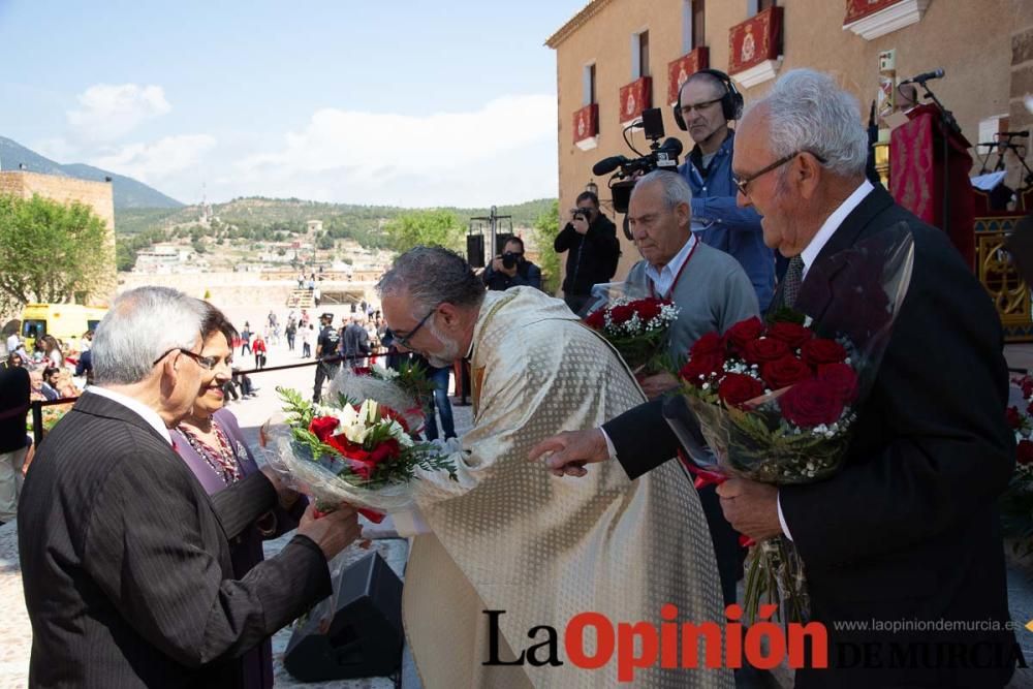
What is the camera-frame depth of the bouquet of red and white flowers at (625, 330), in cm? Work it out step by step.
Edges: (583, 319), (676, 319)
Physical span across the view ≈ 34.3 cm
Span in the image = 676 − 583 = 93 px
Focal length ≈ 920 px
Depth = focal length × physical span / span in the image = 920 × 34.3 / 93 = 339.3 cm
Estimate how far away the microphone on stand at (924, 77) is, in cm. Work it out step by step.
Edges: (904, 83), (944, 70)
Physical span across the view ≈ 33.7 cm
Span in the image = √((944 − 904)² + (83 − 70)²) = 42 px
Depth = focal length × physical span / span in the image = 920 × 33.7 / 42 = 738.2 cm
